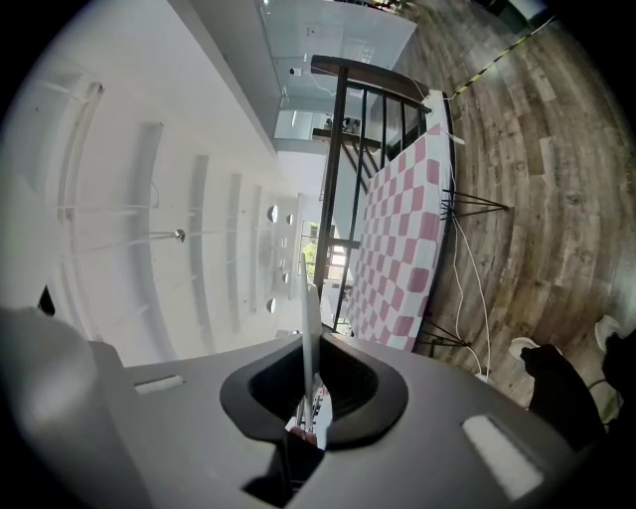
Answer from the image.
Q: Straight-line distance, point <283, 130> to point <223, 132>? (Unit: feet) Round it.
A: 6 ft.
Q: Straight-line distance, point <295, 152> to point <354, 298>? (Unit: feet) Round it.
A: 11 ft.
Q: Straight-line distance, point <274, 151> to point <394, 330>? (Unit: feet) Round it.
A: 12 ft.
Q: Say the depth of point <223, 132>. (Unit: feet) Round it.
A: 6 ft.
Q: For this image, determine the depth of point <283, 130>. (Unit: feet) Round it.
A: 10 ft.
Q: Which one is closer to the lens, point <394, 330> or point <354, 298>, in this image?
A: Point <394, 330>.
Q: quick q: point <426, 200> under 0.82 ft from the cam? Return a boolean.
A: False
